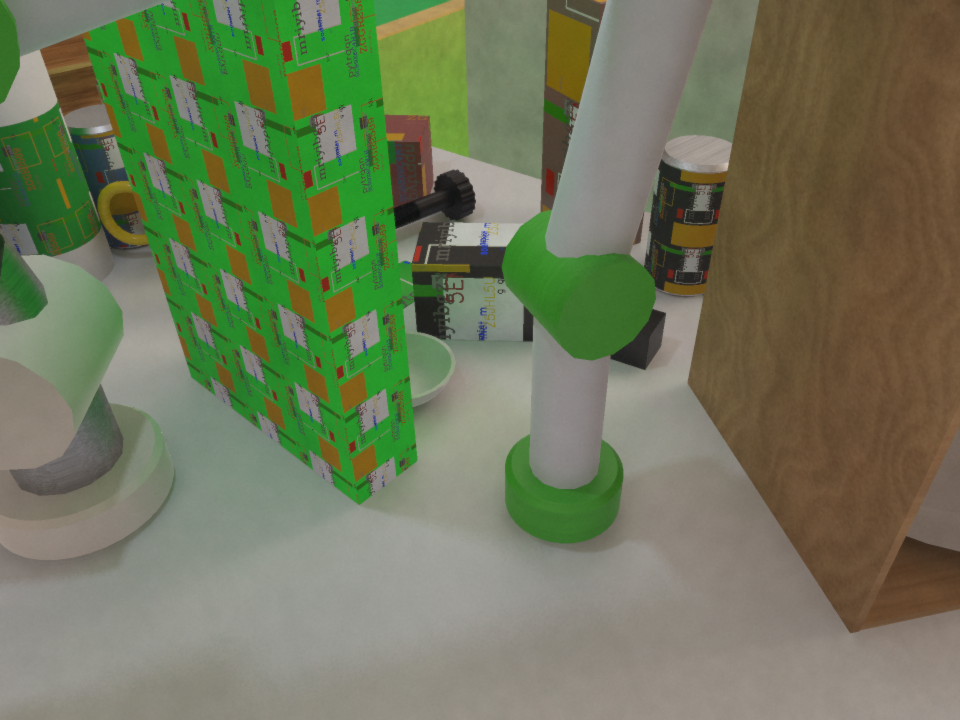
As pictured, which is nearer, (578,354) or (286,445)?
(578,354)

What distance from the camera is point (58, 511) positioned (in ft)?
1.507

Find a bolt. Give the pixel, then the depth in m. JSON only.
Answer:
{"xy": [444, 199], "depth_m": 0.773}

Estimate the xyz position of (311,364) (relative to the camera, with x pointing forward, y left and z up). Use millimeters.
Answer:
(453, 97, -3)

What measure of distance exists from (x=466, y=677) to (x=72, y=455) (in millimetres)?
259

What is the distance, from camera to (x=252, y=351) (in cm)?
50.3

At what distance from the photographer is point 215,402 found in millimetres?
586

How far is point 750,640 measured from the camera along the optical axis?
42.5 cm

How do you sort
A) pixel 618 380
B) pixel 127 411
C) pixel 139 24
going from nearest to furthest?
pixel 139 24 → pixel 127 411 → pixel 618 380

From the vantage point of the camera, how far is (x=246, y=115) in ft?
1.221

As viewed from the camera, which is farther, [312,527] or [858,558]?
[312,527]

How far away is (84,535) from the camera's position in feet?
1.525

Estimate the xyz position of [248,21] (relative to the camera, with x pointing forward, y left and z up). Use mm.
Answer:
(335, 98, 144)

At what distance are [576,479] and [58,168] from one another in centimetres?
50.2

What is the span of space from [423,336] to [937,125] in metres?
0.375

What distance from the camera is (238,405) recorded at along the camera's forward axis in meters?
0.567

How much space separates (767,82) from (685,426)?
0.772 feet

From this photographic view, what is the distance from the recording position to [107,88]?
18.21 inches
